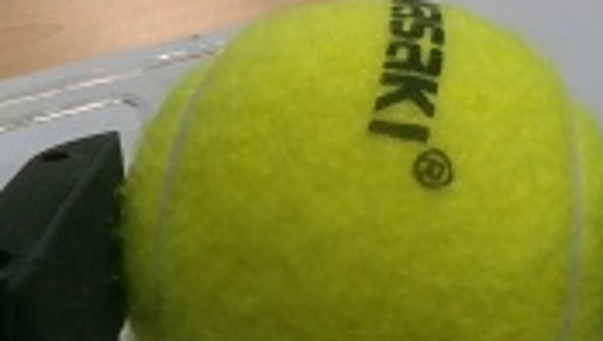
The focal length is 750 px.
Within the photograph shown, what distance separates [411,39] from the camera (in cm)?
9.5

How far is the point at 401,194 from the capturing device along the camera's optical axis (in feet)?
0.28

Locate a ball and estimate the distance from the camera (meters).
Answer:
[373,242], 0.085 meters

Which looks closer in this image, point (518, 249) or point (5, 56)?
point (518, 249)

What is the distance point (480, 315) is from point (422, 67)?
0.03 meters

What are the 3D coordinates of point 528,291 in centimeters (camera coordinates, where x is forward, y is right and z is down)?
(8.7, 2.7, 1.4)

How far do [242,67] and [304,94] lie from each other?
0.01 m

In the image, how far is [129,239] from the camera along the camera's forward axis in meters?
0.10

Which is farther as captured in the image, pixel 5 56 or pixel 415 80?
pixel 5 56

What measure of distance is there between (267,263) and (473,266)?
2.4 centimetres

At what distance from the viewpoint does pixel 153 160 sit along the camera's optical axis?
9.9 cm

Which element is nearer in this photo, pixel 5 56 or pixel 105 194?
pixel 105 194

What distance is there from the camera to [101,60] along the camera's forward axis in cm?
35.8

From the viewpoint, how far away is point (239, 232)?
8.9cm

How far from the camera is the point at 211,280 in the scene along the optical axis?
9.1 centimetres

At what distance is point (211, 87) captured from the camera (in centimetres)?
9.6

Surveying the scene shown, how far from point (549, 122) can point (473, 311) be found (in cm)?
2.7

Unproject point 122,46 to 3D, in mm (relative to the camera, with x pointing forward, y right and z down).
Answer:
(402, -93, -64)
